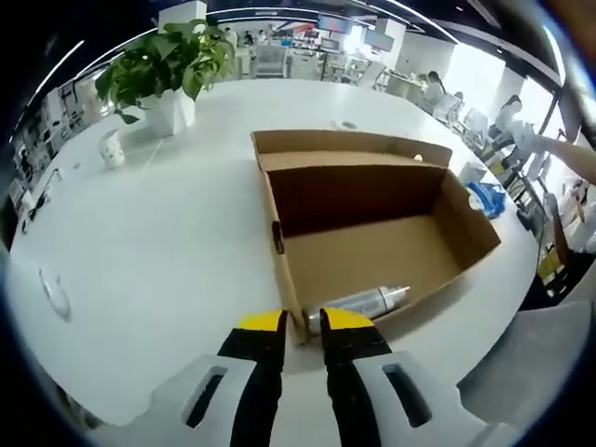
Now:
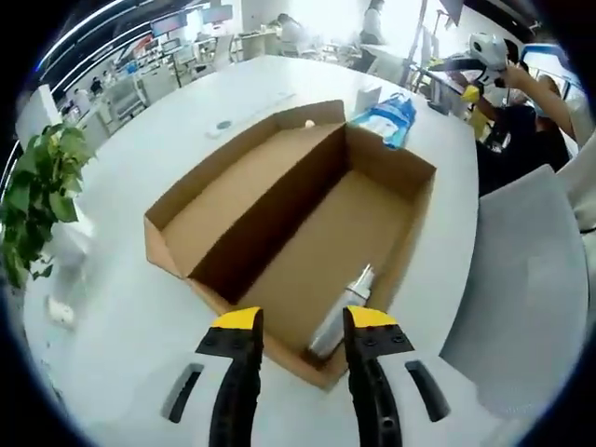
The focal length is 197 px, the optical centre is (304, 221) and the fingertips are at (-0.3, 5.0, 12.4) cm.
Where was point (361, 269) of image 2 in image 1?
[399, 286]
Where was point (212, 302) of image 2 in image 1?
[273, 208]
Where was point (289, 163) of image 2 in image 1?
[389, 161]
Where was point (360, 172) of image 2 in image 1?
[434, 220]
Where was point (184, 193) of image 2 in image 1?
[295, 142]
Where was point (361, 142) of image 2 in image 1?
[452, 191]
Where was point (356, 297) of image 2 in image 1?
[382, 301]
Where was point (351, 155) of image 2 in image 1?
[437, 201]
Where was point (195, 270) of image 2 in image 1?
[274, 172]
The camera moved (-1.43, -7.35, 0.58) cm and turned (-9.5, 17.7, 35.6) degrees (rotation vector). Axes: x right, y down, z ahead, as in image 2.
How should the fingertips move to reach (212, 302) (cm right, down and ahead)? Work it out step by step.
Same point in image 1: (273, 208)
Lens distortion: too large to triangulate
Depth ≈ 14.0 cm
Right of the camera ≈ -7.6 cm
Down from the camera ≈ 6.7 cm
From the fingertips = (right, down, depth) - fingertips = (-7.6, 6.7, 14.0) - (-0.3, 5.0, 12.4) = (-7.3, 1.7, 1.6) cm
Between the fingers? no
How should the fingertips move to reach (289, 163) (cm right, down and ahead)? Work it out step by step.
Same point in image 1: (389, 161)
Lens distortion: too large to triangulate
Depth ≈ 22.2 cm
Right of the camera ≈ -1.8 cm
Down from the camera ≈ -6.8 cm
From the fingertips = (right, down, depth) - fingertips = (-1.8, -6.8, 22.2) - (-0.3, 5.0, 12.4) = (-1.5, -11.8, 9.8) cm
Between the fingers? no
